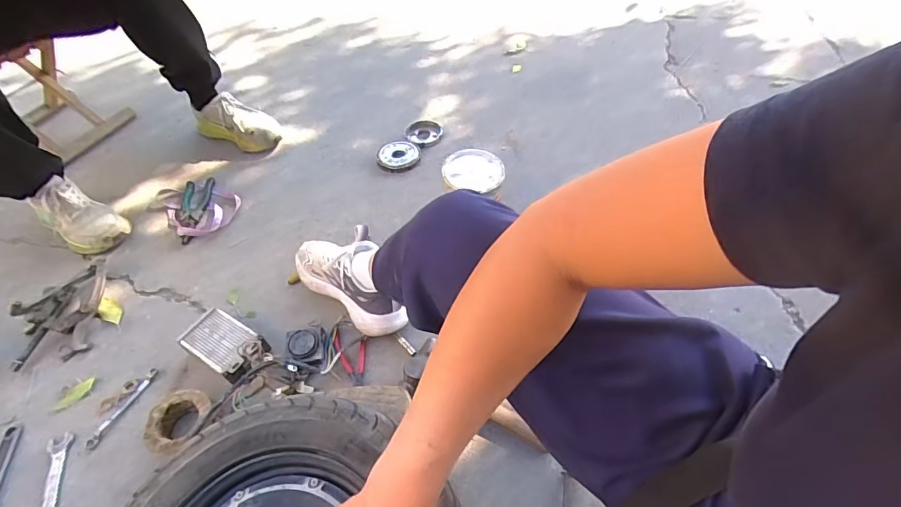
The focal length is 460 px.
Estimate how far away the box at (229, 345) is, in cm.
77.1
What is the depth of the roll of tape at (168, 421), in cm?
70.9
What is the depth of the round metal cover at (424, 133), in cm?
118.0
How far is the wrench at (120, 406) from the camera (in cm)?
73.8
